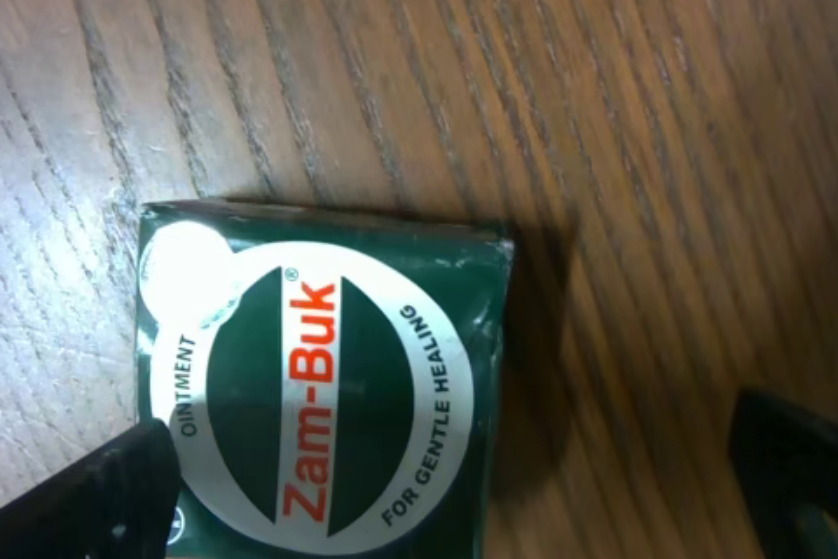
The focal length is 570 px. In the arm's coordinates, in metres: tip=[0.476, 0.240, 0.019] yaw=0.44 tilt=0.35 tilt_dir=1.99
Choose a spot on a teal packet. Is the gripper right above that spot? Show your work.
Teal packet: pixel (320, 315)
Going straight down, the gripper lands at: (431, 451)
Gap right in the picture ≈ -0.018 m
Gap up in the picture ≈ 0.024 m
Picture right, in the arm's axes = (cos(yaw), sin(yaw)) = (cos(0.44), sin(0.44)) = (0.905, 0.426)
Picture up, in the arm's axes = (-sin(yaw), cos(yaw)) = (-0.426, 0.905)
Move = gap right · picture right + gap up · picture up = -0.018 · (0.905, 0.426) + 0.024 · (-0.426, 0.905) = (-0.027, 0.014) m
Goal = tip + move = (0.476, 0.240) + (-0.027, 0.014) = (0.449, 0.254) m
Length of the move = √((-0.027)² + 0.014²) = 0.030 m
Lined up (within 0.02 m)? 0.030 ≥ 0.02, so no
